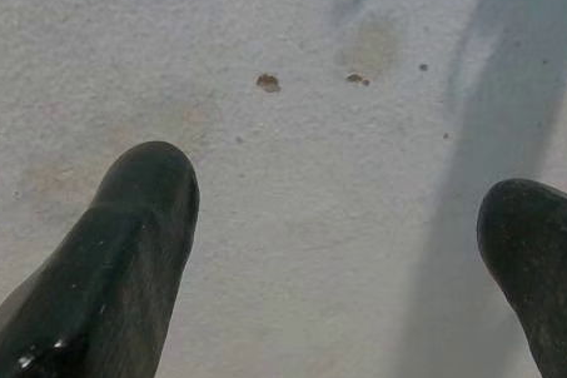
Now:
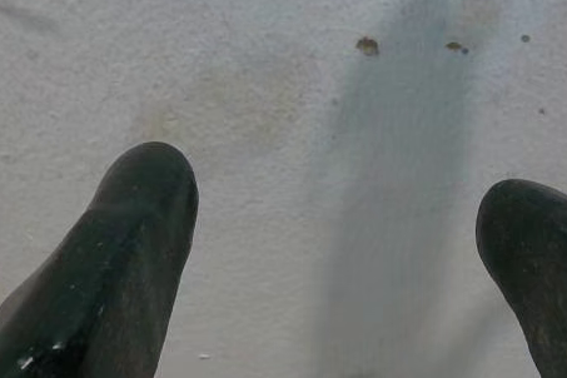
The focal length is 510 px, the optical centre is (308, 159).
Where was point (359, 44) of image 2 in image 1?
[259, 81]
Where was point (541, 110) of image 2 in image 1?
[445, 135]
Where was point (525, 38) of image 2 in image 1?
[423, 66]
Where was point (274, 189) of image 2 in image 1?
hidden
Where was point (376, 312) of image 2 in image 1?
[301, 344]
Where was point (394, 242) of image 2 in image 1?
[314, 273]
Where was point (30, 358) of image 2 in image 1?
on the gripper
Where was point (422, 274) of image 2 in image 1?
[344, 302]
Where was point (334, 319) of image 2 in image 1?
[260, 356]
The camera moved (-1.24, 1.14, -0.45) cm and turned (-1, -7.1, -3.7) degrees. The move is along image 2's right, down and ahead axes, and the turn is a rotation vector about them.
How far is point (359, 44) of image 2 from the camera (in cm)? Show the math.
Match in image 1: (259, 81)
Lens distortion: small
With the camera's turn undone = (259, 81) rotated by (1, 7.1, 3.7) degrees = (328, 71)
Parallax in x = 328 − 359 = -31 px
Pixels from centre = 328 − 308 = 20 px
Depth = (focal length × move right − pixels from centre × move ahead) / parallax = (510 × (-1.24) − 20 × (-0.45)) / (-31) = (-632.4 − (-9)) / (-31) = -623.4 / (-31) = 20.1 cm
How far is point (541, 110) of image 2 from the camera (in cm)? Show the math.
Match in image 1: (445, 135)
Lens distortion: small
With the camera's turn undone = (445, 135) rotated by (1, 7.1, 3.7) degrees = (517, 136)
Parallax in y = 136 − 110 = 26 px
Pixels from centre = 136 − 159 = -23 px
Depth = (focal length × move down − pixels from centre × move ahead) / parallax = (510 × 1.14 − (-23) × (-0.45)) / 26 = (581.4 − 10.35) / 26 = 571.05 / 26 = 22.0 cm
